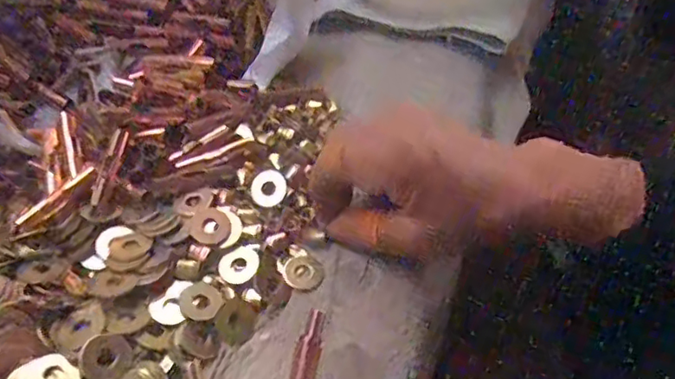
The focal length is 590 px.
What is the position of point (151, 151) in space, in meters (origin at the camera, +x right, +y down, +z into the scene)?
(-0.103, -0.021, 0.329)

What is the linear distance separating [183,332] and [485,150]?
27.0 cm

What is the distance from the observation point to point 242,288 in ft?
0.981

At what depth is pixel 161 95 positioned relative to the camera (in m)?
0.349

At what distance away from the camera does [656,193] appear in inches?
12.83

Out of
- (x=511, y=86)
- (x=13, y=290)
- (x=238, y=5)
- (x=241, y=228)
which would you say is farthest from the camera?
(x=511, y=86)

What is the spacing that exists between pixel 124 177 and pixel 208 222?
0.053 m

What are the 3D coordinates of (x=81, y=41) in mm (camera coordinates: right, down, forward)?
(-166, -96, 386)

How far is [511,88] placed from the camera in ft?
1.346

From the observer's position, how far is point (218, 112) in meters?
0.355

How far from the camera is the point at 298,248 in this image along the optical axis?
0.322m

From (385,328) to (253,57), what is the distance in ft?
0.641

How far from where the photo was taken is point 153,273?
28.8 cm

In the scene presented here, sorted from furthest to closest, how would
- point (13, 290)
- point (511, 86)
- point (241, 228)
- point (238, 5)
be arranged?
point (511, 86), point (238, 5), point (241, 228), point (13, 290)

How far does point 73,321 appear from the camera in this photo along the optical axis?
0.885 ft

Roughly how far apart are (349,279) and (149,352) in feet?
0.339

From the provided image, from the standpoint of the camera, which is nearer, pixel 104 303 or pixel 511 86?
pixel 104 303

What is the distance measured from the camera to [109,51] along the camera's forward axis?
0.389 metres

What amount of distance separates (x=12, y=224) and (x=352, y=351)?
0.588 feet

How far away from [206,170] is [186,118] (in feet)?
0.122

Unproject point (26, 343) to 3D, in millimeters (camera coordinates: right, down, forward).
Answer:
(-135, 67, 258)

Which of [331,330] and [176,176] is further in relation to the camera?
[176,176]
